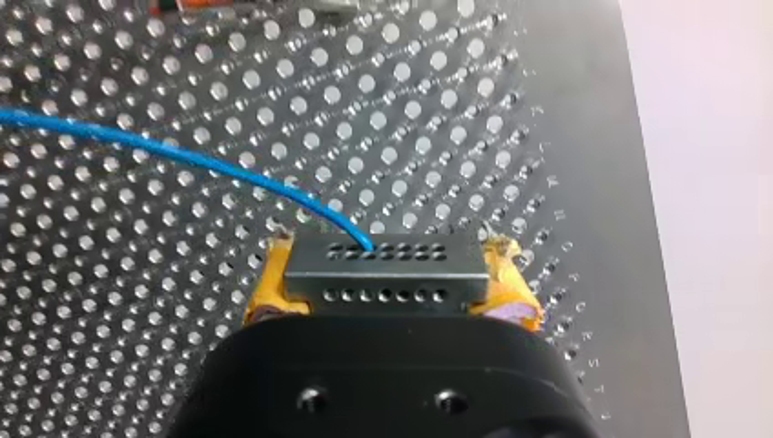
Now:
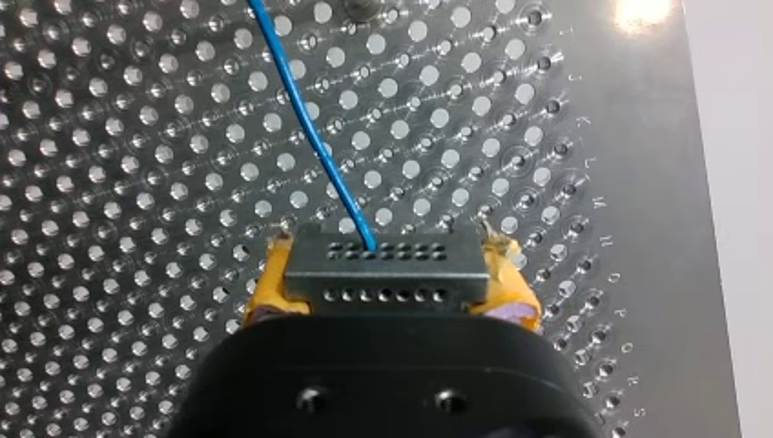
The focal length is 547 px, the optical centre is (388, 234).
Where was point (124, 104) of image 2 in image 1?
[133, 101]
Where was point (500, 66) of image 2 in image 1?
[464, 63]
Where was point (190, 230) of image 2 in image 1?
[196, 212]
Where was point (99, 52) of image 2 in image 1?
[108, 54]
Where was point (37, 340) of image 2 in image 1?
[63, 311]
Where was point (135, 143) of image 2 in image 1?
[145, 135]
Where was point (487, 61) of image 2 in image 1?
[452, 59]
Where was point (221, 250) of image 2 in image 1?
[224, 229]
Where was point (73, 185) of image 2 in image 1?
[90, 174]
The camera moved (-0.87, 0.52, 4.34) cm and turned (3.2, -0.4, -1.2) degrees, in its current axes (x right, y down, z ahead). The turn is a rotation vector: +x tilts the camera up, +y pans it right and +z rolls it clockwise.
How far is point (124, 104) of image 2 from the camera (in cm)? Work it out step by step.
Same point in image 1: (133, 101)
Lens distortion: small
Without the rotation = (133, 101) rotated by (-3.2, 0.4, 1.2) degrees = (143, 128)
Shift in y = 128 - 104 = 24 px
Pixels from centre = 128 - 234 = -106 px
Depth = (focal length * move down - pixels from centre * move ahead) / shift = (547 * 0.52 - (-106) * 4.34) / 24 = (284.44 - (-460.04)) / 24 = 744.48 / 24 = 31.0 cm
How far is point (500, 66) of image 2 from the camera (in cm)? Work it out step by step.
Same point in image 1: (464, 63)
Lens distortion: small
Without the rotation = (464, 63) rotated by (-3.2, 0.4, 1.2) degrees = (470, 97)
Shift in y = 97 - 66 = 31 px
Pixels from centre = 97 - 234 = -137 px
Depth = (focal length * move down - pixels from centre * move ahead) / shift = (547 * 0.52 - (-137) * 4.34) / 31 = (284.44 - (-594.58)) / 31 = 879.02 / 31 = 28.4 cm
